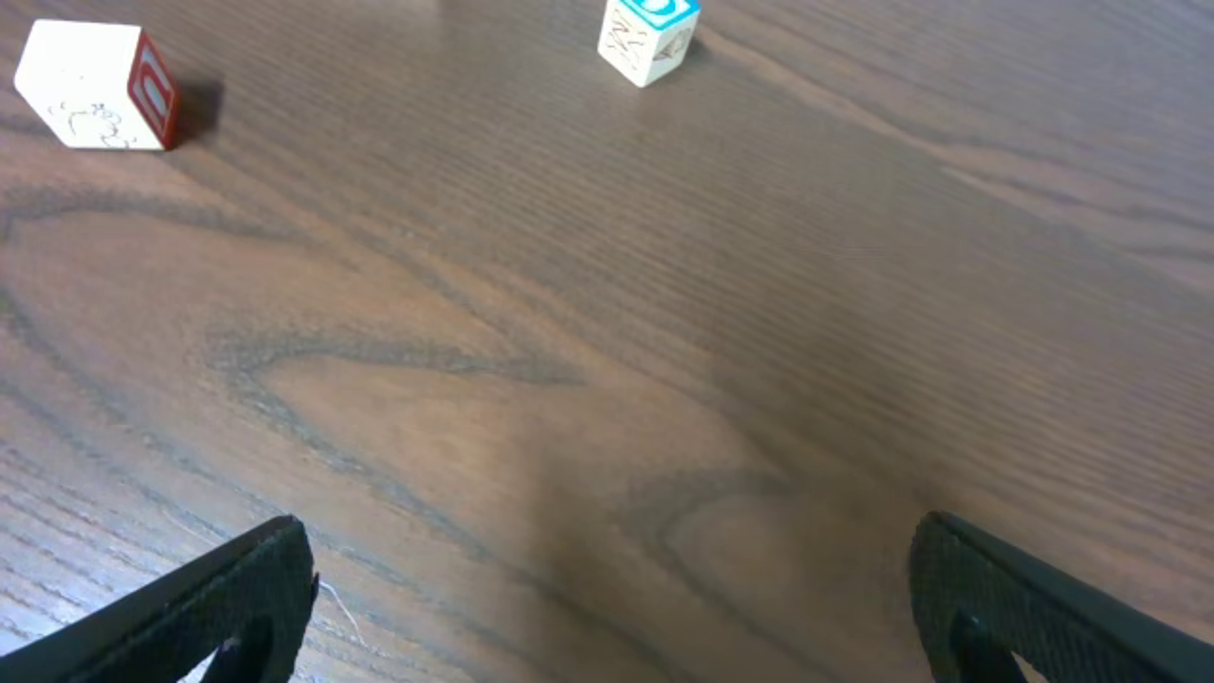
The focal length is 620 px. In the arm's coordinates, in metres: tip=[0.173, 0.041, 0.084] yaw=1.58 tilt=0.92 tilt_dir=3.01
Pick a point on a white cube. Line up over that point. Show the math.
White cube: at (99, 86)
Going straight down, the gripper lands at: (543, 607)
Gap right in the image ≈ -0.155 m
Gap up in the image ≈ 0.150 m
Image right, in the arm's axes = (cos(yaw), sin(yaw)) = (cos(1.58), sin(1.58)) = (-0.009, 1.000)
Image up, in the arm's axes = (-sin(yaw), cos(yaw)) = (-1.000, -0.009)
Move = gap right × image right + gap up × image up = -0.155 × (-0.009, 1.000) + 0.150 × (-1.000, -0.009) = (-0.149, -0.156) m
Target = tip + move = (0.173, 0.041) + (-0.149, -0.156) = (0.024, -0.115) m
Length of the move = √((-0.149)² + (-0.156)²) = 0.216 m
Lined up to begin with (within 0.02 m)? 0.216 ≥ 0.02, so no
